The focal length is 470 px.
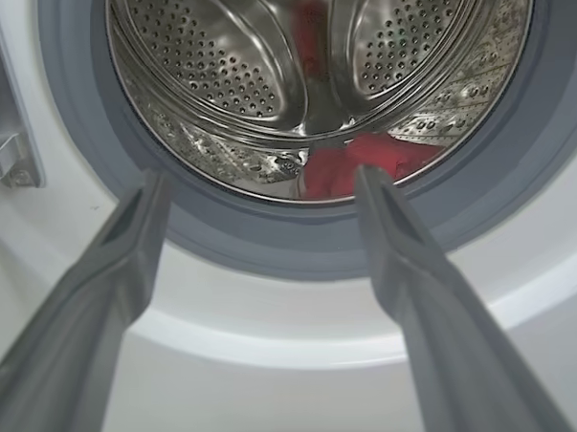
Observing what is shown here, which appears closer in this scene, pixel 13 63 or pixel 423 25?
pixel 13 63

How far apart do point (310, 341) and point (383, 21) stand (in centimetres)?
45.0

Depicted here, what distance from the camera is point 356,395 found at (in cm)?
44.3

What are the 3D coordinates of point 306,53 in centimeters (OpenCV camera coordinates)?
(2.6, -23.4, 65.8)

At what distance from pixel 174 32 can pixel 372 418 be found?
1.760 ft

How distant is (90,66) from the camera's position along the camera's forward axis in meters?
0.269

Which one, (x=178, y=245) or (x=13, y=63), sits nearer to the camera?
(x=13, y=63)

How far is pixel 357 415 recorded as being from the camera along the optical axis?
18.25 inches

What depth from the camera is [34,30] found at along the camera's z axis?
253 millimetres

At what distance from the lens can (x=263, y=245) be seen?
0.363 m

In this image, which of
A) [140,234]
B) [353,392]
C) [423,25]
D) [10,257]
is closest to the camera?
[140,234]

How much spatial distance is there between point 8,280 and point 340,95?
0.514 meters

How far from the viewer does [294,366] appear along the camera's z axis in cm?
41.4

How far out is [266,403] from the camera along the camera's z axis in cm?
44.8

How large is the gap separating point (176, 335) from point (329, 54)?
0.449m

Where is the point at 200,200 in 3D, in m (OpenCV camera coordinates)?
(-0.070, -0.012, 0.374)

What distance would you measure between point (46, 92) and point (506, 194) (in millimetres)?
311

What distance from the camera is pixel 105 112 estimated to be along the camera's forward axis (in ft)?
0.955

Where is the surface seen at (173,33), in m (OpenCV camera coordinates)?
(-0.164, -0.259, 0.640)

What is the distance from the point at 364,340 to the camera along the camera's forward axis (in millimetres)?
420

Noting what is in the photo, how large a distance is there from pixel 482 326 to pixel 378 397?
0.410m

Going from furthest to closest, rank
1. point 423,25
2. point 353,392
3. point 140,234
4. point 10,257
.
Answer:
point 423,25 → point 353,392 → point 10,257 → point 140,234
